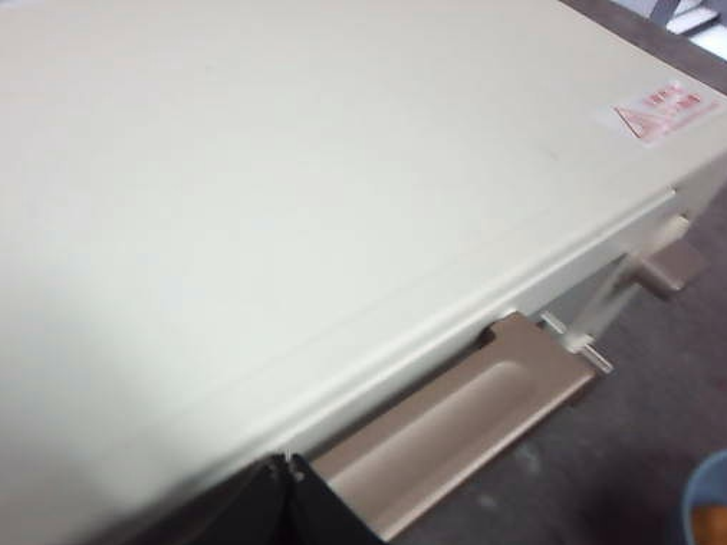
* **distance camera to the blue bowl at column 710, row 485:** 0.326 m
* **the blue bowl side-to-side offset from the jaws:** Right by 0.211 m
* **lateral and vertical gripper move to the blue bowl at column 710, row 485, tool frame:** Right by 0.211 m; down by 0.108 m
